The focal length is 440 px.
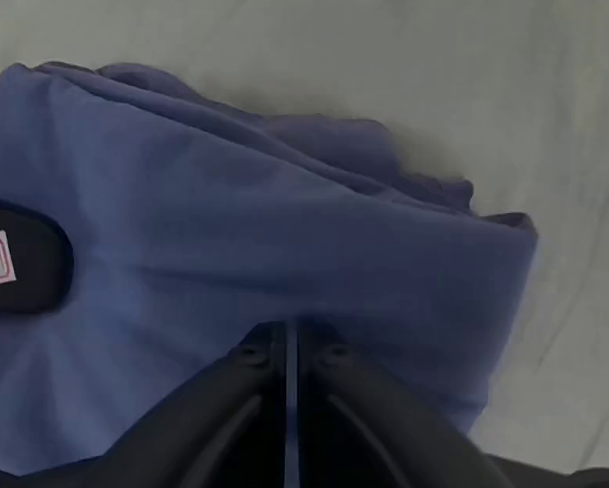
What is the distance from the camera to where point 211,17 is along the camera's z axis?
201 millimetres

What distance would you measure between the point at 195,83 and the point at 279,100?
4.3 cm

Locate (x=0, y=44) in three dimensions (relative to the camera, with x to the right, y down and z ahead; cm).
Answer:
(-21.4, -12.8, 23.7)

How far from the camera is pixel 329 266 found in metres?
0.128

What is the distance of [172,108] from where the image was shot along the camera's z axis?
0.146 m

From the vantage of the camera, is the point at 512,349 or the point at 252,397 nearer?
the point at 252,397

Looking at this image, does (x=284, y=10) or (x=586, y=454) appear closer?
(x=586, y=454)

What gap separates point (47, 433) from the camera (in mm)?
139

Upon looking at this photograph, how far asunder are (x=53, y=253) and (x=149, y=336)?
0.046 metres

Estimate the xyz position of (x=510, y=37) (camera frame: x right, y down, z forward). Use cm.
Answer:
(9.3, -8.7, 16.6)

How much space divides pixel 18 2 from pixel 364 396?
34.2cm

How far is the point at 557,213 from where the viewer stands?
14.8cm

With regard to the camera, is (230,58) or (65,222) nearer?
(65,222)

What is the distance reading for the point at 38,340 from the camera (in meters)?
0.150

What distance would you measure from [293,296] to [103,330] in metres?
0.069

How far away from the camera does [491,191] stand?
15.5 centimetres

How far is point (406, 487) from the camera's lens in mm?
62

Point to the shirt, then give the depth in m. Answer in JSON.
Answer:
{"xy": [230, 211], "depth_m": 0.130}
